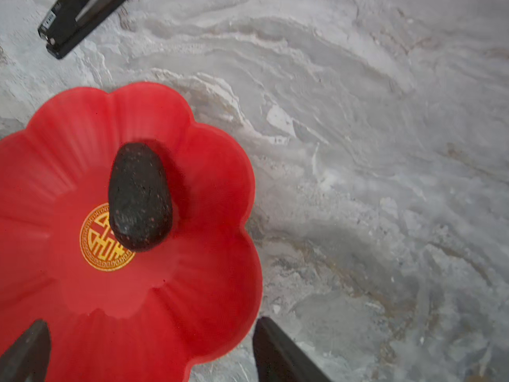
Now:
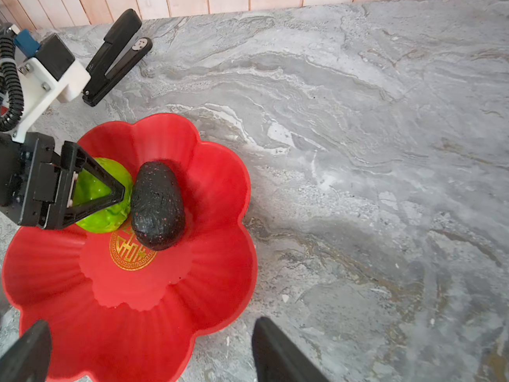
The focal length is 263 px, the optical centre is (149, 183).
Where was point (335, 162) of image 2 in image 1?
[338, 159]
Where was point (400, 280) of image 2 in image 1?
[394, 296]
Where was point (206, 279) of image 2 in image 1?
[194, 287]
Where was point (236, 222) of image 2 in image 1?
[237, 226]
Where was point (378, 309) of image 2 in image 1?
[371, 325]
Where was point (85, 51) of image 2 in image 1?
out of view
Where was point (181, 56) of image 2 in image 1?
[170, 8]
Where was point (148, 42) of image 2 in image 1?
out of view
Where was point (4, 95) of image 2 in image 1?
moved
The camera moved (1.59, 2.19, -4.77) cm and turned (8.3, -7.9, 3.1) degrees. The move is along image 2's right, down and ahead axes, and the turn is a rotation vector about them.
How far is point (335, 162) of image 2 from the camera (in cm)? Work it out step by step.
Match in image 1: (338, 159)
Lens distortion: small
With the camera's turn undone = (338, 159) rotated by (-8.3, 7.9, -3.1) degrees = (397, 184)
Disparity in x = 397 − 335 = 62 px
Pixels from centre = 397 − 149 = 248 px
Depth = (focal length × move right − pixels from centre × move ahead) / disparity = (263 × 1.59 − 248 × (-4.77)) / 62 = (418.17 − (-1182.96)) / 62 = 1601.13 / 62 = 25.8 cm
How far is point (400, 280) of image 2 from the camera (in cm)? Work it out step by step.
Match in image 1: (394, 296)
Lens distortion: small, but non-square pixels can throw off triangulation
Depth ≈ 20.0 cm
